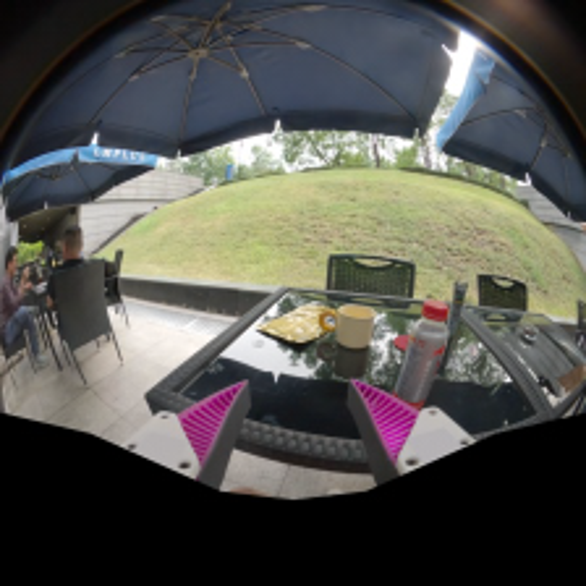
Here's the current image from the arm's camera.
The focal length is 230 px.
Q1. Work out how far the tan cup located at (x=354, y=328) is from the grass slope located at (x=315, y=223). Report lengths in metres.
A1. 3.714 m

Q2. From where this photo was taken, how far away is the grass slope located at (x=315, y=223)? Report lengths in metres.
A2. 3.959 m

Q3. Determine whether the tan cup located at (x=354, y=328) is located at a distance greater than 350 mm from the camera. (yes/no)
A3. yes

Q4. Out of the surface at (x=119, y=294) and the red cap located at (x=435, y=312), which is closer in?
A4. the red cap located at (x=435, y=312)

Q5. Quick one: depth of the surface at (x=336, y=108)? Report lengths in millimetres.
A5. 1419 mm

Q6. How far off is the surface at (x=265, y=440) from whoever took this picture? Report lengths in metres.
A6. 0.253 m

